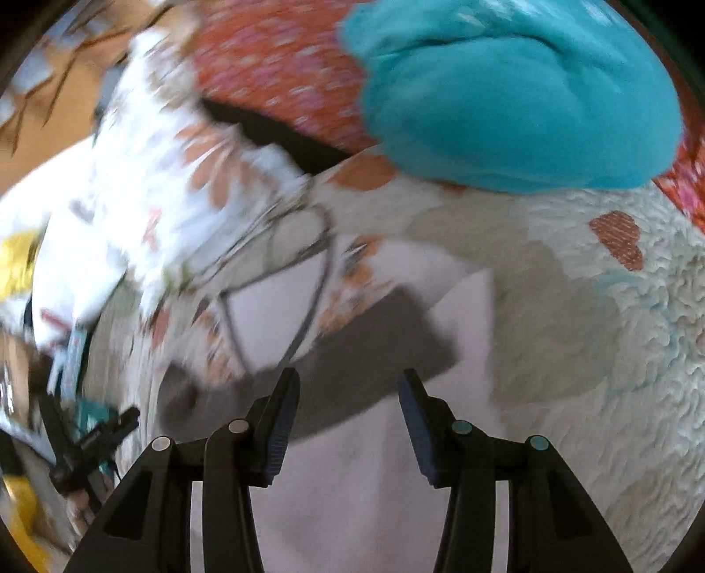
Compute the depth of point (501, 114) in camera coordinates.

It's roughly 136 millimeters from the lens.

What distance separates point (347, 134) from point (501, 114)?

approx 278 millimeters

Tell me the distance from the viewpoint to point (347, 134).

Somewhere near 360 millimeters.

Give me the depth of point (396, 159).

267 millimeters, roughly.

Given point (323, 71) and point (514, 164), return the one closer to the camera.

Point (514, 164) sits closer.

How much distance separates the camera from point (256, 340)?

Depth: 277 millimeters.

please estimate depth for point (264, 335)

It's about 275 millimeters away.

